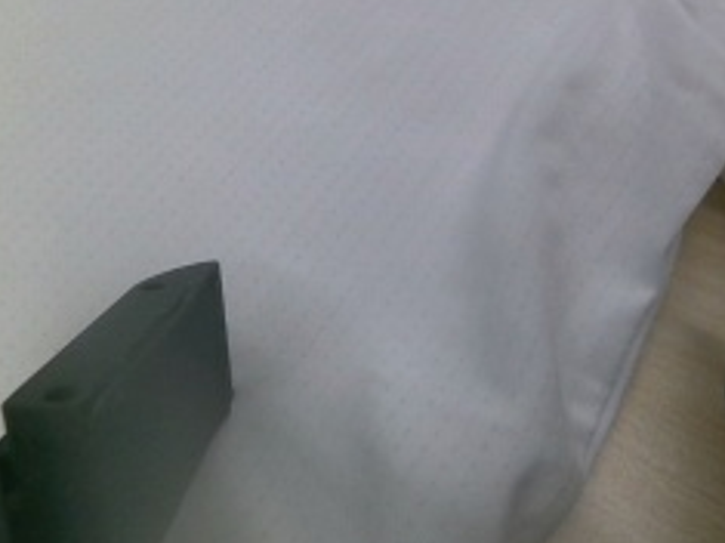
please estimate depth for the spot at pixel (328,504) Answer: 3.8in
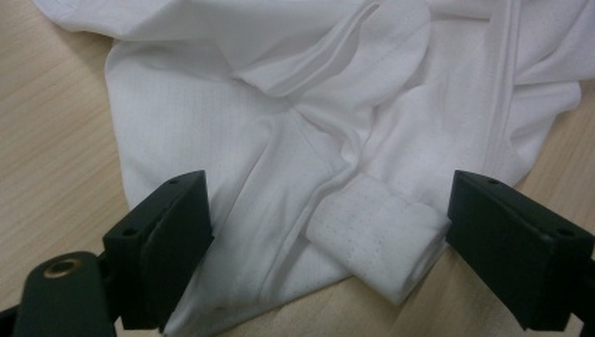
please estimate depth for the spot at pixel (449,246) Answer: 3.5in
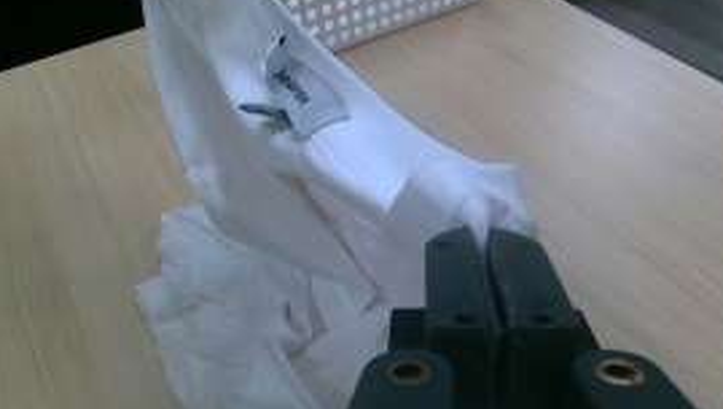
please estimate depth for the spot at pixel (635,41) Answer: 19.9in
